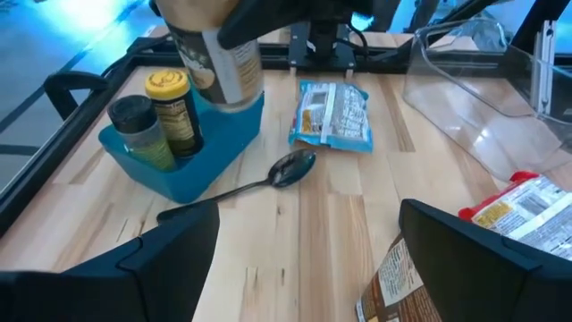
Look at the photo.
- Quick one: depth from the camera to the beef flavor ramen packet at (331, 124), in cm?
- 40 cm
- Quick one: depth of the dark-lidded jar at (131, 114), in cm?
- 30 cm
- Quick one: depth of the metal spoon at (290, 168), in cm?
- 36 cm
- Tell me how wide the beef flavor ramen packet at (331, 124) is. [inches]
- 4 in
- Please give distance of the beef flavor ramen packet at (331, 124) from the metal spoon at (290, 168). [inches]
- 4 in
